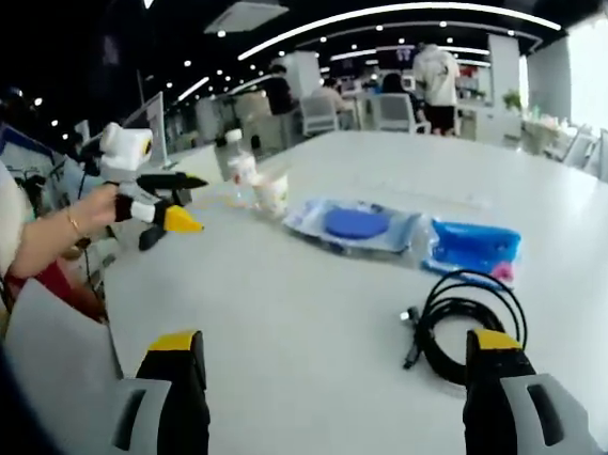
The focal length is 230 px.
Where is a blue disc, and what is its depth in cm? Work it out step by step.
Pixel: (348, 223)
Endpoints: (323, 221), (387, 227)
Apparent size = sqrt((387 - 323)^2 + (227 - 221)^2) = 64 px
Real size: about 10.1 cm
Depth = focal length * real size / apparent size = 230 * 10.1 / 64 = 36.3 cm
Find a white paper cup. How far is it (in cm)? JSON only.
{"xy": [270, 186], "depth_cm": 37.1}
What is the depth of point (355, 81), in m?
2.851
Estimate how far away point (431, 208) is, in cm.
37.7
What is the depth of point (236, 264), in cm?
32.5
